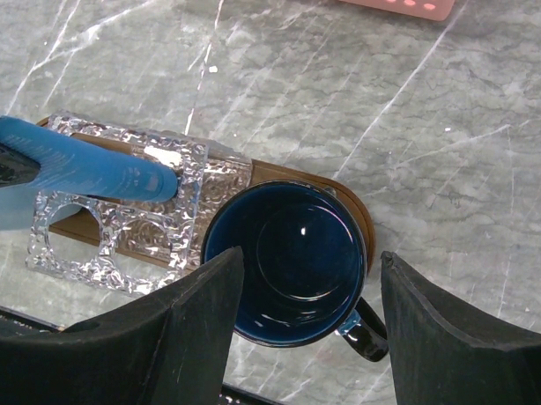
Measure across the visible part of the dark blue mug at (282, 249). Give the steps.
True span ≈ 8.7 cm
Opposite edges: (266, 183), (306, 343)
Apparent span = √((306 − 266)² + (343 − 183)²) = 165 px
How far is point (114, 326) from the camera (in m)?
0.074
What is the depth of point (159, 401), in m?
0.076
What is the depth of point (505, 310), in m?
0.295
